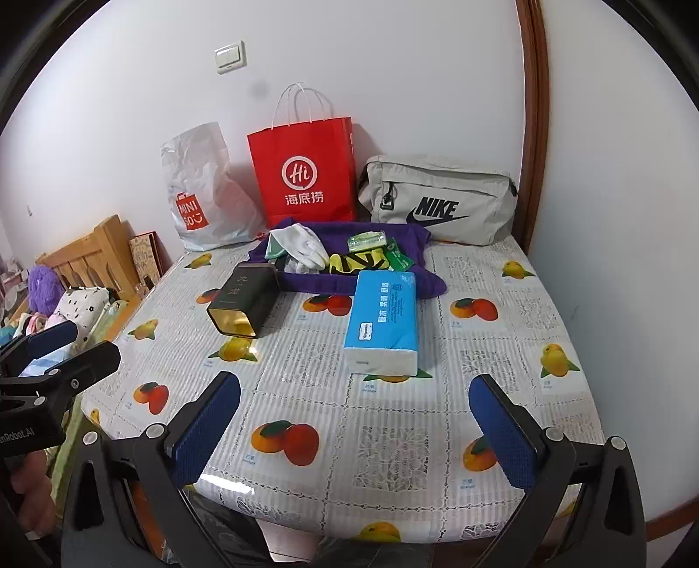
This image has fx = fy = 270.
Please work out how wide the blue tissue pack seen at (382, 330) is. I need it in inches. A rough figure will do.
Around 3 inches.
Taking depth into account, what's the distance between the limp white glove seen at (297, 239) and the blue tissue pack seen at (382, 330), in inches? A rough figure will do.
Around 11 inches.
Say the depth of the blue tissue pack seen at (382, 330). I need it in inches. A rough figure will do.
Around 13 inches.
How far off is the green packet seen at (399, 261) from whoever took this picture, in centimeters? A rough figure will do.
Around 49 centimeters.
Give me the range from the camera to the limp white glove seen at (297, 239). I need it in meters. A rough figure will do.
Around 0.52 meters.
